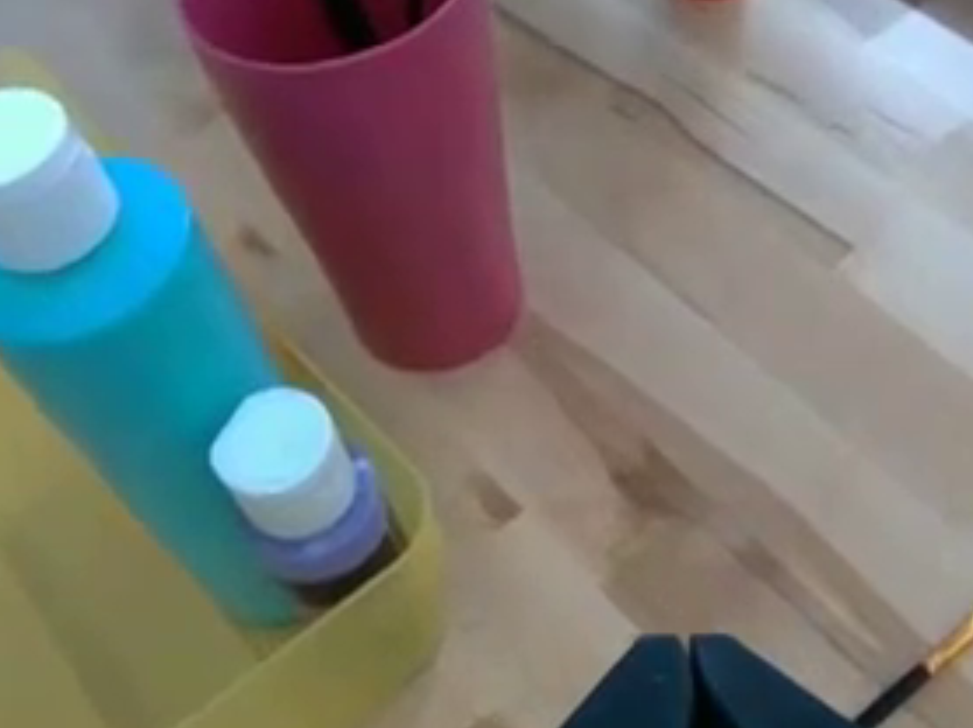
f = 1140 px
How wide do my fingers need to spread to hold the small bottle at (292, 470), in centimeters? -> 2.9 cm
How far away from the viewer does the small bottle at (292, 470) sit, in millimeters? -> 237 mm
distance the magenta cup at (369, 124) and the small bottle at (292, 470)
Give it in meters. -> 0.093 m
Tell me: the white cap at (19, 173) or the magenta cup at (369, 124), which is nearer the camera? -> the white cap
